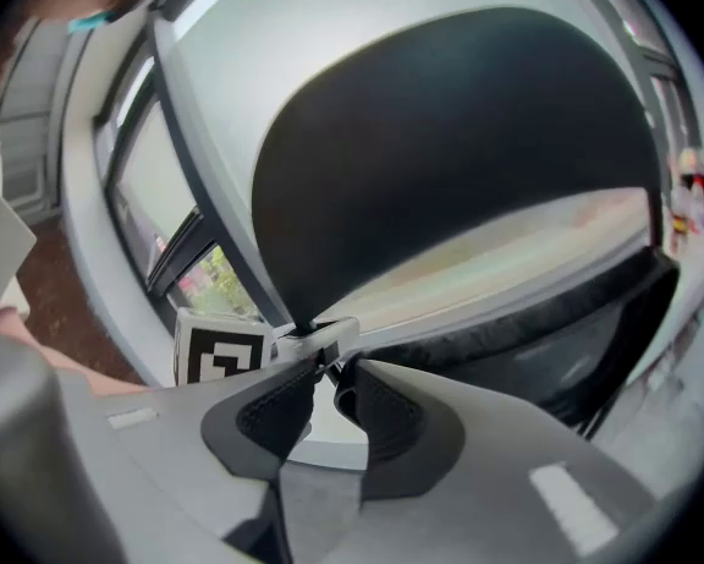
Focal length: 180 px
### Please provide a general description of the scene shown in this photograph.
A wide-angle camera looks past a grey gripper with black fingertips towards a black chair in a bright room. Dark-framed windows are visible on the left, with greenery seen through the glass. A white block bearing a black-and-white marker is located beside the gripper's fingertips.

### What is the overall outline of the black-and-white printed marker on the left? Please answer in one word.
Square

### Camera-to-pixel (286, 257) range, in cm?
About 17 cm from the camera.

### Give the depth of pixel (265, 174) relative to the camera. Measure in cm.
14 cm.

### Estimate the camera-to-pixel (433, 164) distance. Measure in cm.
Its depth is about 11 cm.

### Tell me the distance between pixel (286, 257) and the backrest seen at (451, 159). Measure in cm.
Straight line: 16 cm.

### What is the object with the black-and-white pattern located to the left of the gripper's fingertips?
A white block with a printed marker

